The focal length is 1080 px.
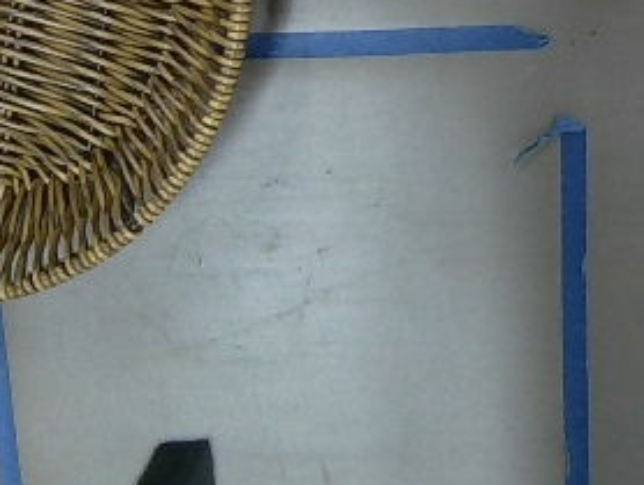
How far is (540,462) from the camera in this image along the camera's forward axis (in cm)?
45.3

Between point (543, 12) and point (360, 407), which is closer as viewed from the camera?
point (543, 12)

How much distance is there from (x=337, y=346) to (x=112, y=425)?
0.10 metres

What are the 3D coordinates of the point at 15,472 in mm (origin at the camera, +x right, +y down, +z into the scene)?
(-129, 96, 491)

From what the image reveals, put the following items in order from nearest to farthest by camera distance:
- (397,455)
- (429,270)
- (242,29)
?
1. (242,29)
2. (429,270)
3. (397,455)

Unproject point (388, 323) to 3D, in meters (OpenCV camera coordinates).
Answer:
(0.027, 0.033, 0.444)

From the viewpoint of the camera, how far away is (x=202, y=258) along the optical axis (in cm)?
44.7

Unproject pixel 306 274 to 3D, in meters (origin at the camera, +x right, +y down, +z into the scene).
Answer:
(-0.006, 0.013, 0.442)

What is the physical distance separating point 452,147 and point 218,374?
0.14 metres

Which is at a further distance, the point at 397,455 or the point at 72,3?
the point at 397,455

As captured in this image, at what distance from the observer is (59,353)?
470 millimetres

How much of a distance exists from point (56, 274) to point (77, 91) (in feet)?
0.23

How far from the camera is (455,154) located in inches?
16.41

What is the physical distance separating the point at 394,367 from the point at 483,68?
0.422 ft

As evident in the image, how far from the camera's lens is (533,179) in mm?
415

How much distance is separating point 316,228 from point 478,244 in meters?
0.07

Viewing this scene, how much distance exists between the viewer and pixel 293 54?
413mm

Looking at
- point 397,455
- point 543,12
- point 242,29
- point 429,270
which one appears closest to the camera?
point 242,29

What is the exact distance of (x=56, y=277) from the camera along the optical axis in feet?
1.35

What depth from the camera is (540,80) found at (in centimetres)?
40.2

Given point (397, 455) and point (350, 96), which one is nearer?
point (350, 96)

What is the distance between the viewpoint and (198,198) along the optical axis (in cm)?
43.9

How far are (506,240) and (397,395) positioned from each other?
0.264ft
